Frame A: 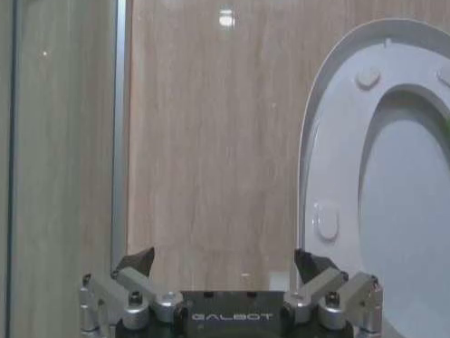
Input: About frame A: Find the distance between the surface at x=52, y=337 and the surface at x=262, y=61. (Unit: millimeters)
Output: 677mm.
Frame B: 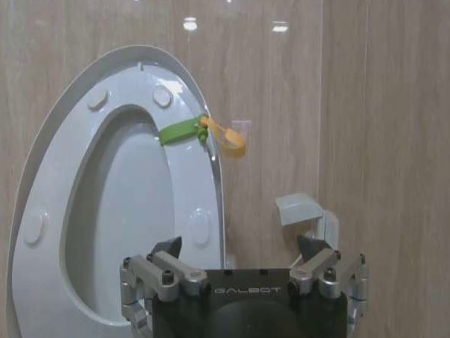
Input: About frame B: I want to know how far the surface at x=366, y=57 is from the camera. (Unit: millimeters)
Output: 474mm.
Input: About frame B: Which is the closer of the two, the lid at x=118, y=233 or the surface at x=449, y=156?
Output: The surface at x=449, y=156.
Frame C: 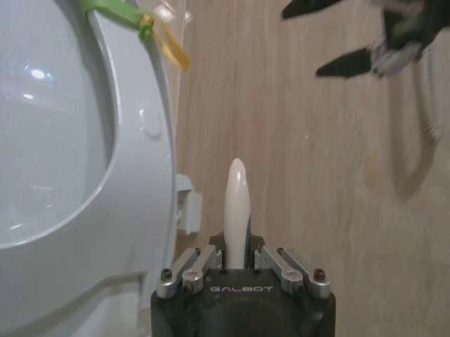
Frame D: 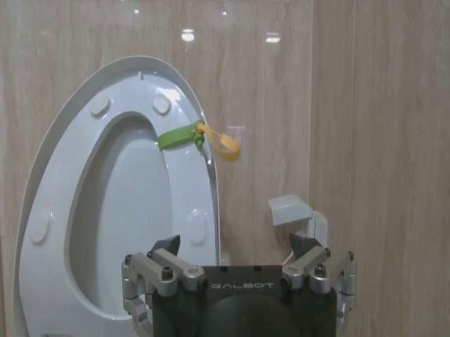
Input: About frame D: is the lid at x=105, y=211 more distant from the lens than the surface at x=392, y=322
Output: Yes.
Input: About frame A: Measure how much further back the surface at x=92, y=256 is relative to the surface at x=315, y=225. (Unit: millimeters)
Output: 247mm.
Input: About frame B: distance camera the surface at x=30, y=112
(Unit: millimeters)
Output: 735mm.
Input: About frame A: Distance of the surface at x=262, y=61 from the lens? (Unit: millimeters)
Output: 772mm.
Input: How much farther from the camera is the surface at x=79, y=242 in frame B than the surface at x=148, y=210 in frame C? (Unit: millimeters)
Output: 160mm.
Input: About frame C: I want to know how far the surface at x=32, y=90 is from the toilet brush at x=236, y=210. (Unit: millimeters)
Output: 270mm.
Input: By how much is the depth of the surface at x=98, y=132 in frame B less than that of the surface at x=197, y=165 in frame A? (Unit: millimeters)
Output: 275mm.
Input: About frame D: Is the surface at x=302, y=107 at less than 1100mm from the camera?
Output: Yes.
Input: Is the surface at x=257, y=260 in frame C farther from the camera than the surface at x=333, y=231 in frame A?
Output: No.
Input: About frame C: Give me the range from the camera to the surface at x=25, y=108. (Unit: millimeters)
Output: 261mm.
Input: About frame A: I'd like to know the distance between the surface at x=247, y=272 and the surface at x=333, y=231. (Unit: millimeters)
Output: 326mm.
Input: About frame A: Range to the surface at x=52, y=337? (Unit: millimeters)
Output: 588mm.
